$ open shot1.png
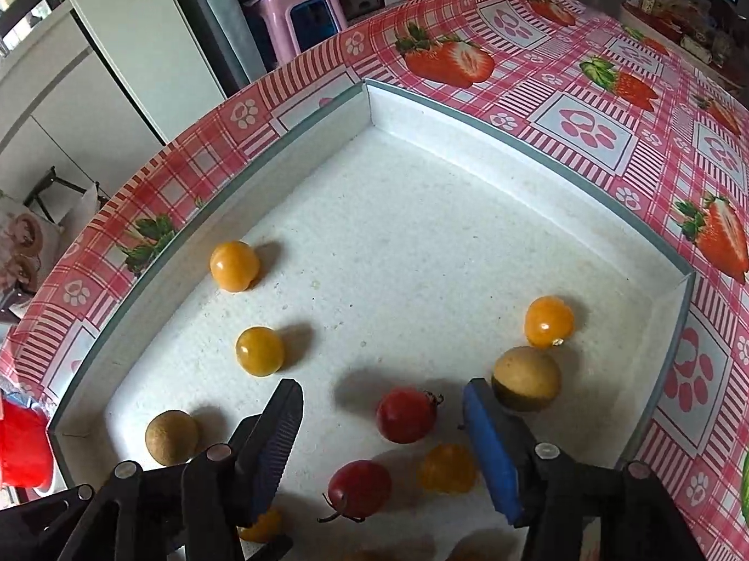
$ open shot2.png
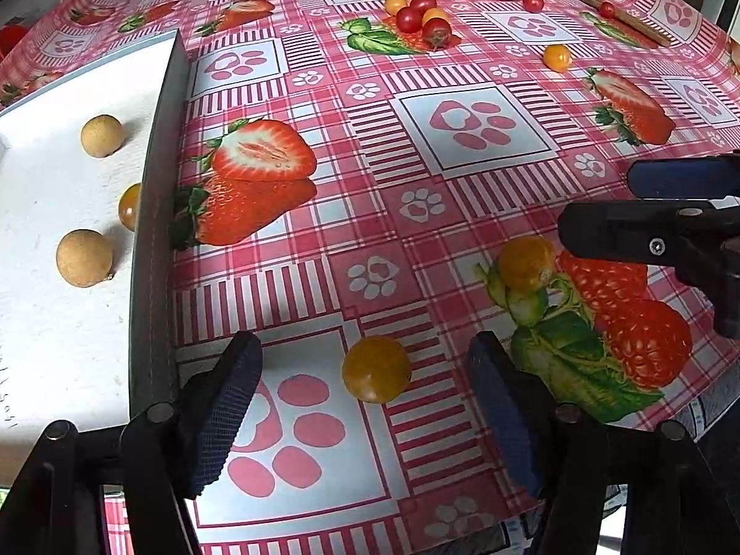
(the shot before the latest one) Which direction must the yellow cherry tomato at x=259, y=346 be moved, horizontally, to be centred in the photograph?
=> right
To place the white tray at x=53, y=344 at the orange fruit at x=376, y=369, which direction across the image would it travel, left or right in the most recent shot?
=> right
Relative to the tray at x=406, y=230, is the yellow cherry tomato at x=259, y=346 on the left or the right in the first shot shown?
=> left
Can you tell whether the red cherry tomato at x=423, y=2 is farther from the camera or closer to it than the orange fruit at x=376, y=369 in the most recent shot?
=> farther
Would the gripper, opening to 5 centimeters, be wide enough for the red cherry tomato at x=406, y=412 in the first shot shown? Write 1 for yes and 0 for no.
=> 1
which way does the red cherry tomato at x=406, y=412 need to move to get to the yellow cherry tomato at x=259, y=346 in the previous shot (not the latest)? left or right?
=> left
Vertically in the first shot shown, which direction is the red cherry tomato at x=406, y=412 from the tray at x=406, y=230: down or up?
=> down
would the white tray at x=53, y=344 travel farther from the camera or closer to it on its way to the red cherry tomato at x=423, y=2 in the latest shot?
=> farther
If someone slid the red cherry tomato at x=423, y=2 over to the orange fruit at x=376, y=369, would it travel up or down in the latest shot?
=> down
